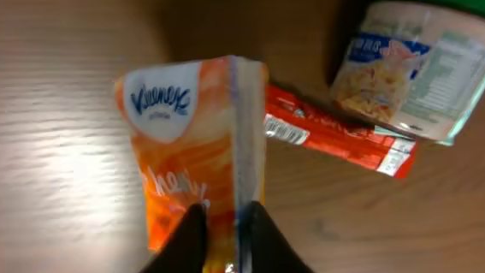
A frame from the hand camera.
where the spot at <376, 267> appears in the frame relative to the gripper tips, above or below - Below.
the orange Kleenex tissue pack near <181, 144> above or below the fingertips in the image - Above.
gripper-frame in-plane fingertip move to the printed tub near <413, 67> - Right: 9 cm, up: 4 cm.
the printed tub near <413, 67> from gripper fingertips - 12 cm.
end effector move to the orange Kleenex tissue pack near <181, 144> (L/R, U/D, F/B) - Left: 1 cm, up: 3 cm, forward: 1 cm.
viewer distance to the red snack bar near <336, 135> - 20 cm.
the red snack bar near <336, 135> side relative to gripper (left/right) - Right.
